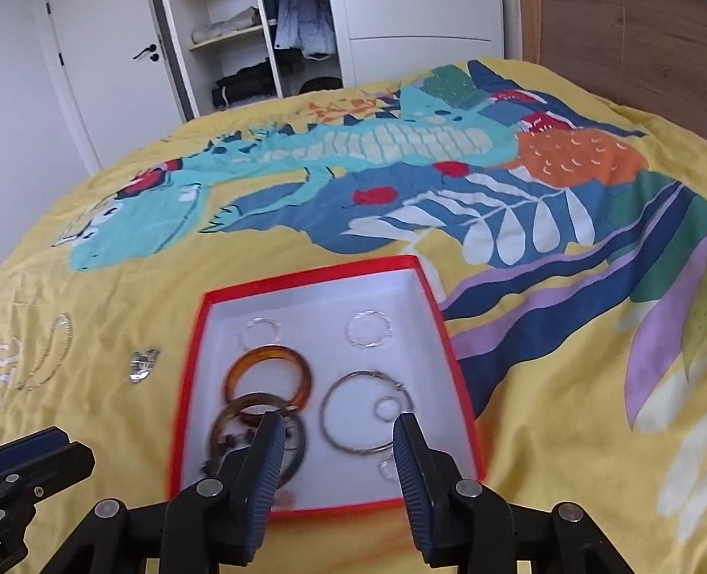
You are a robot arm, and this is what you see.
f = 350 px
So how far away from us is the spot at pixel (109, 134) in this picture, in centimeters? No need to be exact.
about 173 cm
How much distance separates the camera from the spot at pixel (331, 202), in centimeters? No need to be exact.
about 47 cm
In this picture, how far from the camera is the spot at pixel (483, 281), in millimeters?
about 319 mm
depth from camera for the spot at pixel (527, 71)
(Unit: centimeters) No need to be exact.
about 71 cm
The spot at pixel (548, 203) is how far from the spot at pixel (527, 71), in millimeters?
about 589 mm
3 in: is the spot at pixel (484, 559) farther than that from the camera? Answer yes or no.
no
